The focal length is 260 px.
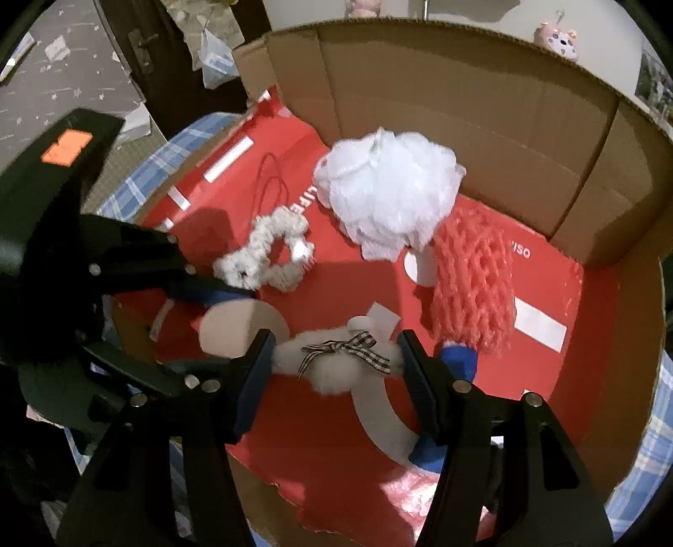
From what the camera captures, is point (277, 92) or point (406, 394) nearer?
point (406, 394)

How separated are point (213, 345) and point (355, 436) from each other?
0.098m

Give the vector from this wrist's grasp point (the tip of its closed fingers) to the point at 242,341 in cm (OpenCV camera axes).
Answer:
(-5.4, 0.5, 0.9)

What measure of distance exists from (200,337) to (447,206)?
167 mm

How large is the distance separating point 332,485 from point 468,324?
0.389 ft

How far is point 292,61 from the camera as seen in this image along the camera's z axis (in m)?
0.176

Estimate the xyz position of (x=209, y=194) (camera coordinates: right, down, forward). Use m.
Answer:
(-0.114, -0.068, 0.211)

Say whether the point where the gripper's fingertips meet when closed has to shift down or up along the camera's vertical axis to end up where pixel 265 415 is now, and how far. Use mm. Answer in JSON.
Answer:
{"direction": "down", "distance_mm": 55}

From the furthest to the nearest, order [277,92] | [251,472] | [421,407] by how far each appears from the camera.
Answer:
[277,92]
[251,472]
[421,407]

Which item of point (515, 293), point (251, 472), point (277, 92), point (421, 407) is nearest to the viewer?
point (421, 407)

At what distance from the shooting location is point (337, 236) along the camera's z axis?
19.5 cm

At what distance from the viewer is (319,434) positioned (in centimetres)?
13.0

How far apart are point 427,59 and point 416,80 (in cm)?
2.0

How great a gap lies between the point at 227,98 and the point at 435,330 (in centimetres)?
148.2

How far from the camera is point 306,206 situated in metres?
0.220

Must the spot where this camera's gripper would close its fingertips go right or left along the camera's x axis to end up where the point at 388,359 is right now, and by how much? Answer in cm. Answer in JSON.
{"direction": "right", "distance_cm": 2.0}

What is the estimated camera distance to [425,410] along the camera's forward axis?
72mm

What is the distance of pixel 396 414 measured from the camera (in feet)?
0.422

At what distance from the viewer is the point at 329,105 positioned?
0.667ft

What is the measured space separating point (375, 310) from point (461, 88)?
0.156m

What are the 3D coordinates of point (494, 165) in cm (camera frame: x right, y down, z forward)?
(11.5, -7.4, 15.0)

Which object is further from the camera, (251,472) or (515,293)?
(515,293)

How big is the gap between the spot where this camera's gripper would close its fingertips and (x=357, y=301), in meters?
0.042

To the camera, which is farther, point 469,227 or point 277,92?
point 277,92

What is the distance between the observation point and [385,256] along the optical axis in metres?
0.170

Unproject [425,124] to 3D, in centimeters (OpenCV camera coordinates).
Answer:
(6.8, -10.7, 16.3)

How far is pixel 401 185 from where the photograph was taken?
0.138 meters
